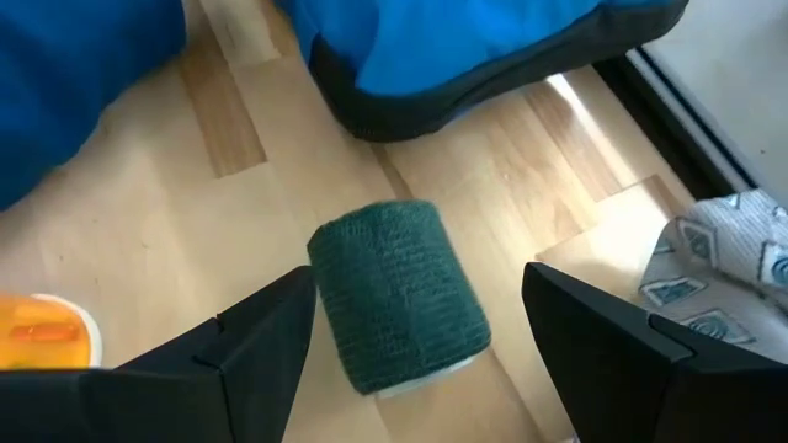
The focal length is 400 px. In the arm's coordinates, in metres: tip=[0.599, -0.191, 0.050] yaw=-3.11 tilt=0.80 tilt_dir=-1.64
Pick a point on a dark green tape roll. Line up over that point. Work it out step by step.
Dark green tape roll: pixel (397, 313)
Spot straight below the gripper: (426, 296)
Error right in the picture ≈ -0.009 m
Error up in the picture ≈ -0.005 m
Picture right, in the arm's axes = (cos(yaw), sin(yaw)) = (cos(-3.11), sin(-3.11)) = (-1.000, -0.032)
Picture up, in the arm's axes = (-sin(yaw), cos(yaw)) = (0.032, -1.000)
Move = error right * picture right + error up * picture up = -0.009 * (-1.000, -0.032) + (-0.005) * (0.032, -1.000) = (0.009, 0.005) m
New position = tip + move = (0.599, -0.191) + (0.009, 0.005) = (0.608, -0.186) m
Distance to move = sqrt(0.009^2 + 0.005^2) = 0.010 m
Lined up to begin with (within 0.02 m)? 0.010 < 0.02, so yes
